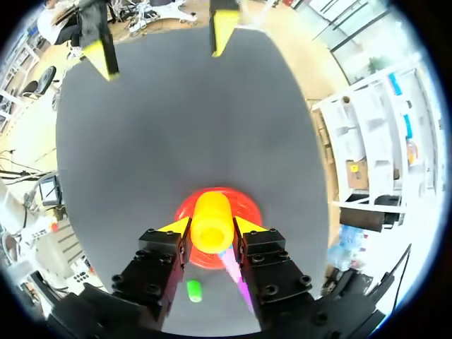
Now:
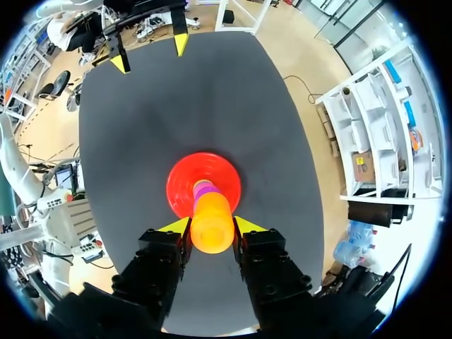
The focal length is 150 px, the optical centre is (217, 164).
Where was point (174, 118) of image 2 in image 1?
[177, 139]
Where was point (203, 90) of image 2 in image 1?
[215, 102]
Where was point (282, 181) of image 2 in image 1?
[299, 211]
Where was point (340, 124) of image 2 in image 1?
[337, 132]
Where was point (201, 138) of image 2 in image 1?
[215, 168]
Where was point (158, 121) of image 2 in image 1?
[156, 144]
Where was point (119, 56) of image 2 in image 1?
[97, 48]
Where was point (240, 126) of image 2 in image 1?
[260, 151]
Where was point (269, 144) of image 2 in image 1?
[289, 172]
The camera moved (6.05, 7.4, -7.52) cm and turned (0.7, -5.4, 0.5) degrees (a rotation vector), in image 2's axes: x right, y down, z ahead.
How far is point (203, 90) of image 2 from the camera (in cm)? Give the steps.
Match in image 1: (215, 102)
Lens distortion: too large to triangulate
Estimated depth ≈ 36.7 cm
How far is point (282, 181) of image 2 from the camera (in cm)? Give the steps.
Match in image 1: (299, 211)
Lens distortion: too large to triangulate
Estimated depth ≈ 37.5 cm
